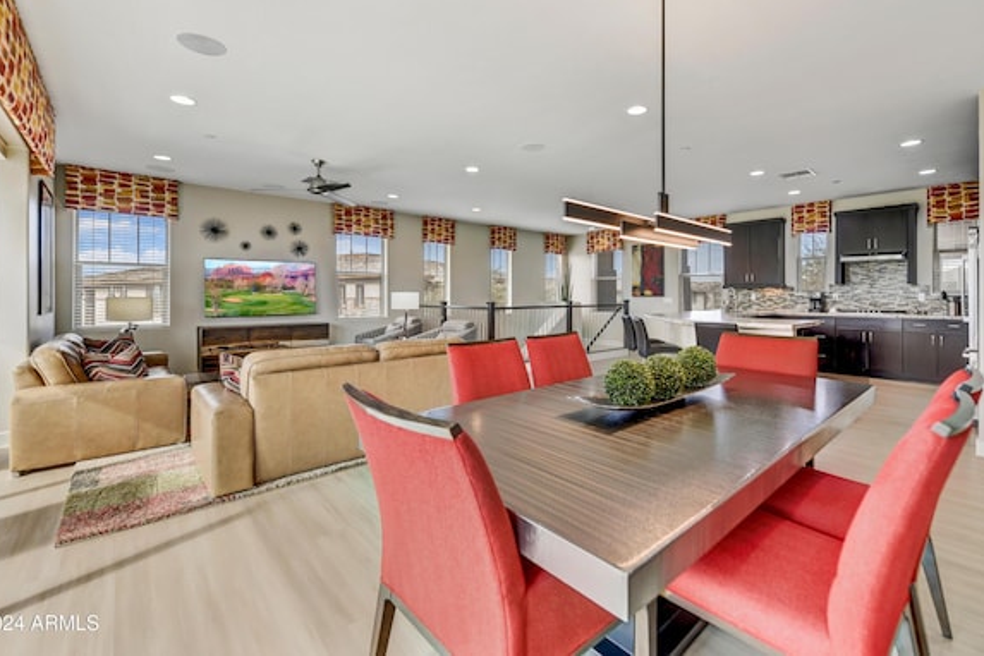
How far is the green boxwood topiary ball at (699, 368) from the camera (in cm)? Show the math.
Endpoints: (692, 346), (703, 386)
Physical span: about 18.9 cm
Span in the image = sqrt((703 - 692)^2 + (386 - 346)^2) = 41 px
Focal length: about 460 px
Depth = focal length * physical span / span in the image = 460 * 18.9 / 41 = 212.0 cm
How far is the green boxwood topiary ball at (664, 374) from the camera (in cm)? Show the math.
Endpoints: (661, 353), (670, 399)
Physical span: about 18.4 cm
Span in the image = sqrt((670 - 661)^2 + (399 - 353)^2) = 47 px
Depth = focal length * physical span / span in the image = 460 * 18.4 / 47 = 180.1 cm
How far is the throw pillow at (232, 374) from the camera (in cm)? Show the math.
Endpoints: (233, 351), (227, 389)
Physical span: about 27.4 cm
Span in the image = sqrt((233 - 227)^2 + (389 - 351)^2) = 38 px
Depth = focal length * physical span / span in the image = 460 * 27.4 / 38 = 331.7 cm
